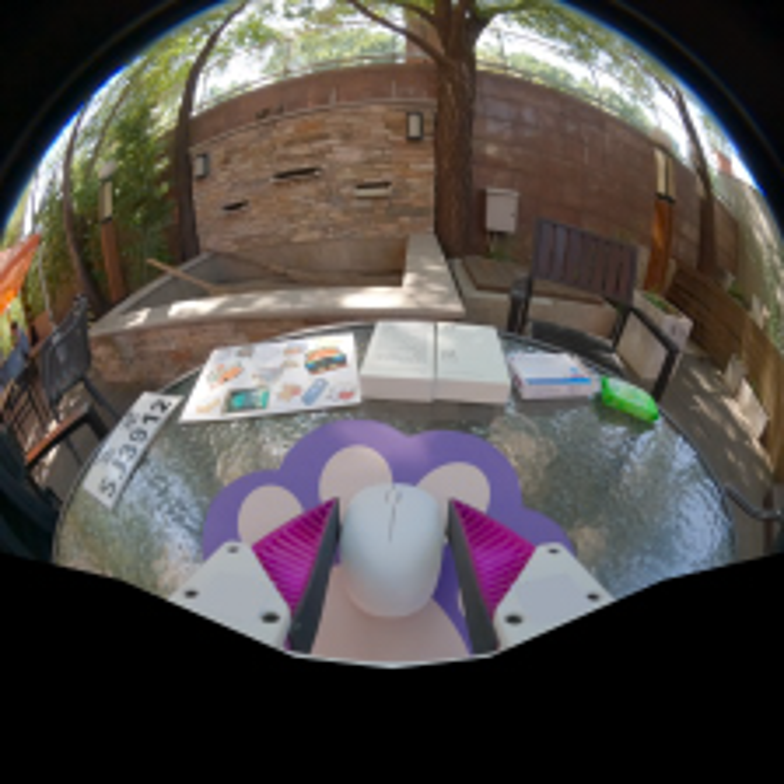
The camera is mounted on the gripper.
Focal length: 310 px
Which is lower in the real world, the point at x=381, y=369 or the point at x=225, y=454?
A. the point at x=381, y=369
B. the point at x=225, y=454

B. the point at x=225, y=454

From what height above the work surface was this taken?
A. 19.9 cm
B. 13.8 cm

A. 19.9 cm

